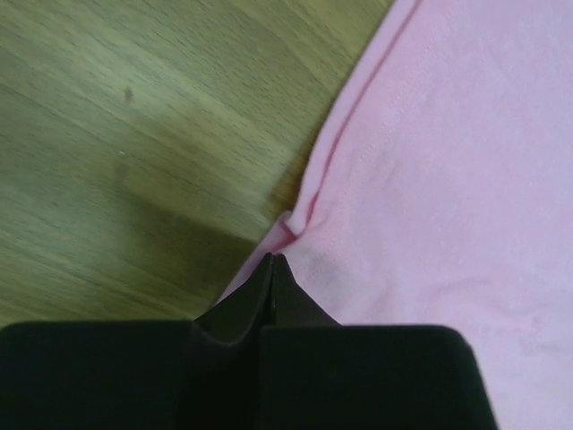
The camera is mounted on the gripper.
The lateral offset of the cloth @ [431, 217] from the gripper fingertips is 8.0 centimeters to the right.
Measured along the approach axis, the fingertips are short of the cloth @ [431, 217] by 3.5 centimeters.
